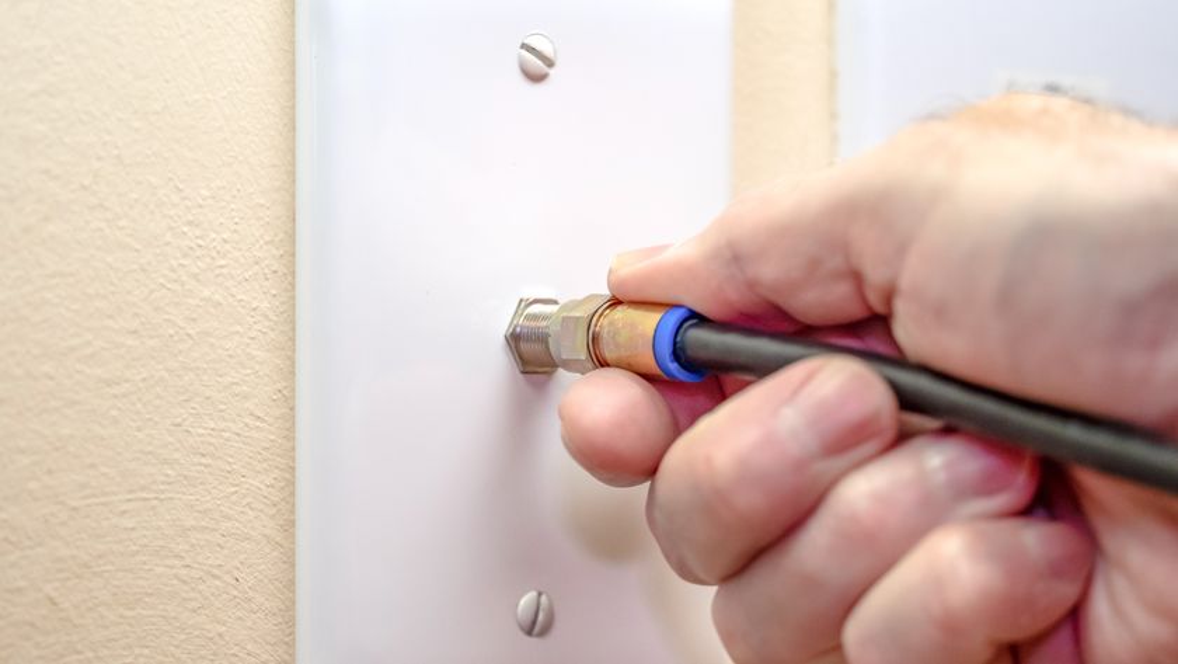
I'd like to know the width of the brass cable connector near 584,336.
approximately 0.4 inches

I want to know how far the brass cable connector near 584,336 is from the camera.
approximately 9.1 inches

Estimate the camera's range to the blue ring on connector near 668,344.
approximately 8.6 inches

